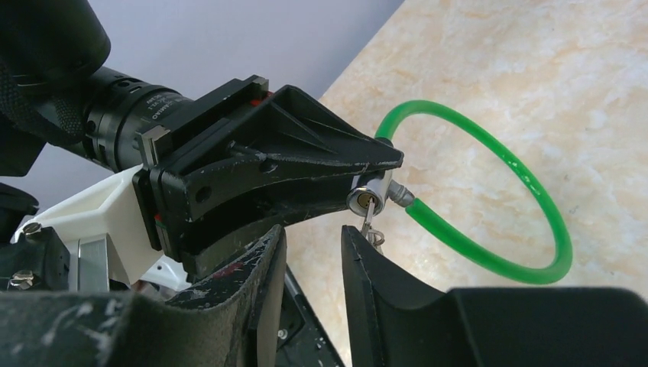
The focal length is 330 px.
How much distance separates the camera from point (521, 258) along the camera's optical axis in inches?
13.69

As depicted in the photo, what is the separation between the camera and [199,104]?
159mm

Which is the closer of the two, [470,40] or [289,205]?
[289,205]

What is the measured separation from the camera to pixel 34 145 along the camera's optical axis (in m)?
0.199

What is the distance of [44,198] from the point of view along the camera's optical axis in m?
0.582

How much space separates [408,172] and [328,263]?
0.593 ft

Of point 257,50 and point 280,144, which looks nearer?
point 280,144

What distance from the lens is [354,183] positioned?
0.184 meters

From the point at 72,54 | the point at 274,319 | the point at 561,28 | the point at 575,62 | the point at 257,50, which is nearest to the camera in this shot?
the point at 274,319

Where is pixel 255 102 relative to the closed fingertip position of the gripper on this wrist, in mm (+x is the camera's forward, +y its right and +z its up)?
(38, -35, 68)

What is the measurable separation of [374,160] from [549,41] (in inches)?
16.56

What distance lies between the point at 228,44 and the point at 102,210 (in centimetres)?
56.0

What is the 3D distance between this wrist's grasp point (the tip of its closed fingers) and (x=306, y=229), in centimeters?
41.4

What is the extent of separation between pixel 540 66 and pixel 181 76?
57.1 cm

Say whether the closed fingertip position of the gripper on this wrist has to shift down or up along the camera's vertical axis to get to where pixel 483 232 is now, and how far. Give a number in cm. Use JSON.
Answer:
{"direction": "down", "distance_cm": 3.4}

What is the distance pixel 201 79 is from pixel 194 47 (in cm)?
5.7

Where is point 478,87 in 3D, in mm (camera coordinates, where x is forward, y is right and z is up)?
(477, 225, 143)

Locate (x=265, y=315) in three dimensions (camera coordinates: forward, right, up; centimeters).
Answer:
(8.8, -1.6, -3.5)

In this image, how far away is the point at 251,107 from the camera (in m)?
0.181

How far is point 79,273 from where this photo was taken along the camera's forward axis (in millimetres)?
111

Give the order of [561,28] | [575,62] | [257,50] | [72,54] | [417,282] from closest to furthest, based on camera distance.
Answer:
[417,282] < [72,54] < [575,62] < [561,28] < [257,50]

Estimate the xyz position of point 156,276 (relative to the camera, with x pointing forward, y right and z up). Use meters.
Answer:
(0.401, -0.205, -0.111)

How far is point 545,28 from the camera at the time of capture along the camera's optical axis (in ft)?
1.486

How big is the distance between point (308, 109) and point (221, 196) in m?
0.080

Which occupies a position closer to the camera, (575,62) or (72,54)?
(72,54)

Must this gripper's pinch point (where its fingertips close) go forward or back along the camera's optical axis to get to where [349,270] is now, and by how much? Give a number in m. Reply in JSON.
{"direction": "back", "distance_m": 0.040}

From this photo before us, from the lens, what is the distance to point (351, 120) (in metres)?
0.613
